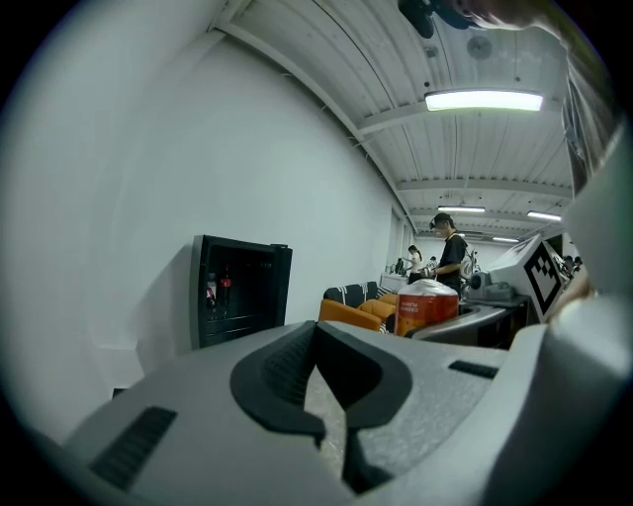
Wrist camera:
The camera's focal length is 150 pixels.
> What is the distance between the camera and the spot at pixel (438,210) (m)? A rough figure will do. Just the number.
3.6
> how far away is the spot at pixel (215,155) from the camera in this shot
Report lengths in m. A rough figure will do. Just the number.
0.8
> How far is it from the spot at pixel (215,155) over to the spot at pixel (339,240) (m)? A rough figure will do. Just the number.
1.5
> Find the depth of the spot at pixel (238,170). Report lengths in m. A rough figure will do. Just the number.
0.9
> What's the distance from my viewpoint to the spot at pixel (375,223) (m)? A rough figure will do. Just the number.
2.7
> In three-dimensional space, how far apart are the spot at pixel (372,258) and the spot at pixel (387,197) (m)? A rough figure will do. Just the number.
1.5
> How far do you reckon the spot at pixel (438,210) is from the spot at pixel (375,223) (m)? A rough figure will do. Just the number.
2.8
